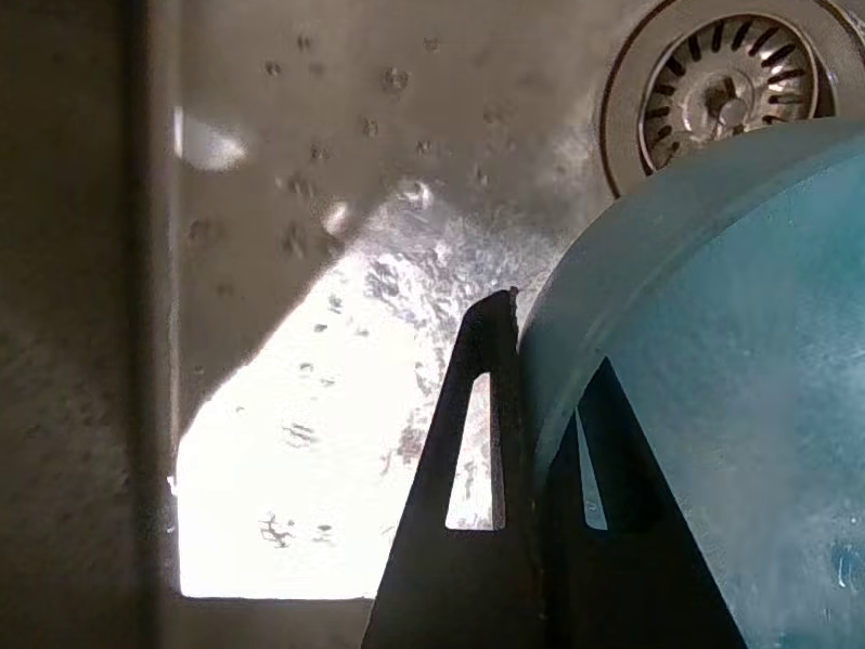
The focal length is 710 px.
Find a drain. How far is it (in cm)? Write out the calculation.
Location: (745, 56)
Edge pixels: (602, 106), (855, 25)
Size in the image = sqrt((855 - 602)^2 + (106 - 25)^2) = 266 px
Actual size ≈ 11.1 cm
Depth = focal length * actual size / size in the image = 710 * 11.1 / 266 = 29.6 cm
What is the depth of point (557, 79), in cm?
28.3
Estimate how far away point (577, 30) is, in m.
0.280
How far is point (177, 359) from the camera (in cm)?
28.9
